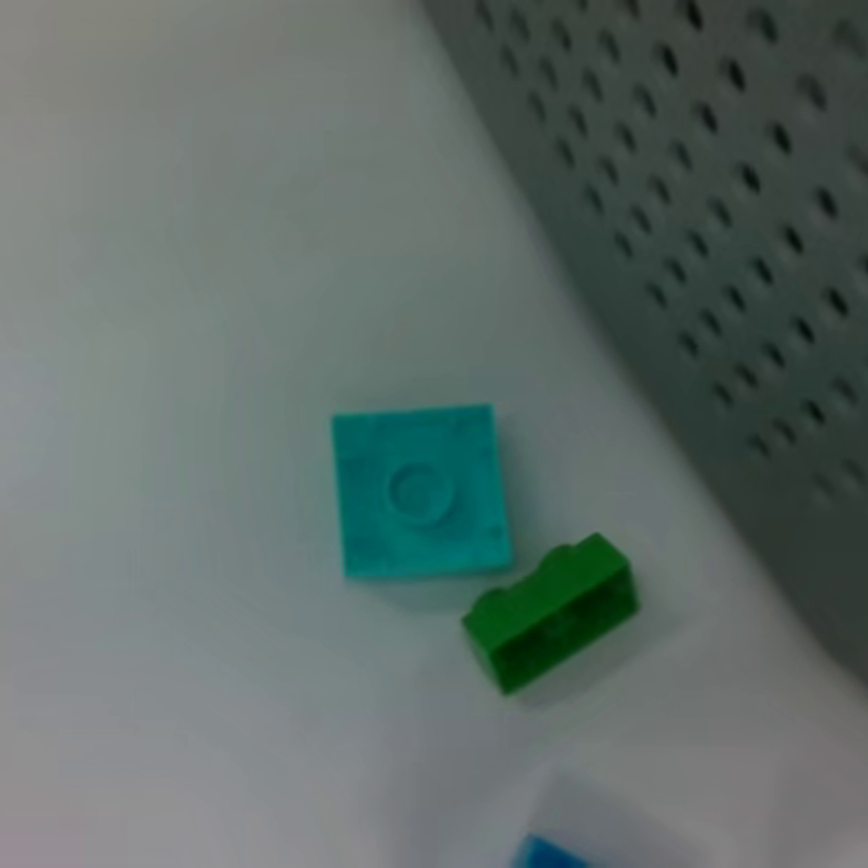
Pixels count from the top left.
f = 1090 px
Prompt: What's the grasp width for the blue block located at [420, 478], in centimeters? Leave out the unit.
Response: 3.2

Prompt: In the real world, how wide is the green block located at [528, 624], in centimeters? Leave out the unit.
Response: 1.7

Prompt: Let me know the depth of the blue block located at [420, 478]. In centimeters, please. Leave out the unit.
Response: 21.3

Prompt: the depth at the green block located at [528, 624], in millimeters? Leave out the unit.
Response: 200

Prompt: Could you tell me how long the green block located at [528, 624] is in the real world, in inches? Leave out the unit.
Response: 1.3

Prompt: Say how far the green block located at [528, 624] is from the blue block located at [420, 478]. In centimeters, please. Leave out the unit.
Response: 3.4

